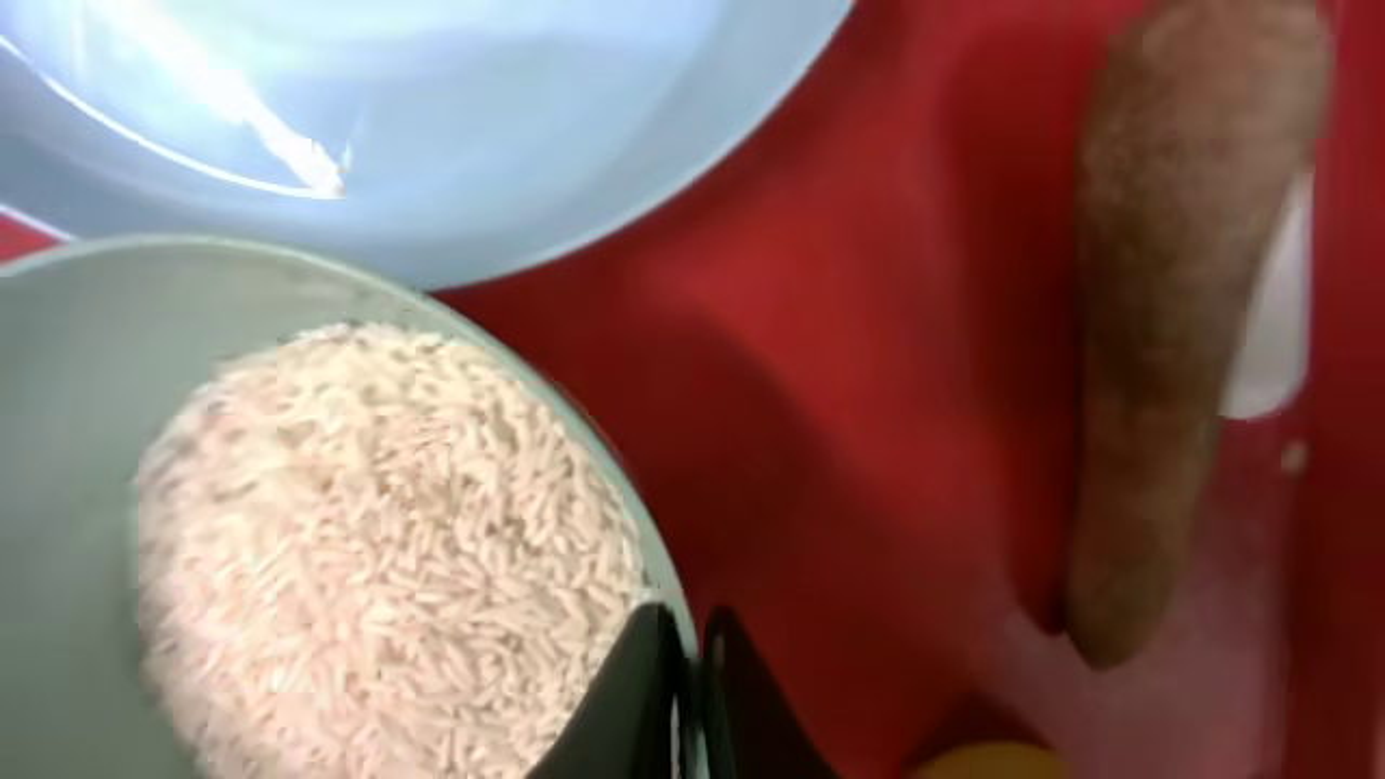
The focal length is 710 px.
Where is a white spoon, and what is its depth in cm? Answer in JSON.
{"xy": [1280, 304], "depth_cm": 14.1}
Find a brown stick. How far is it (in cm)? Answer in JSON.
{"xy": [1180, 304], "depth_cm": 11.4}
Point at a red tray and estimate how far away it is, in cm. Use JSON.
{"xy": [866, 390], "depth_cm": 14.2}
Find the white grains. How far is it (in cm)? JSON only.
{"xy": [366, 563], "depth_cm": 12.1}
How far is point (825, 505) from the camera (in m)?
0.145
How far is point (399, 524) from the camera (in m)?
0.119
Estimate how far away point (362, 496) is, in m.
0.119
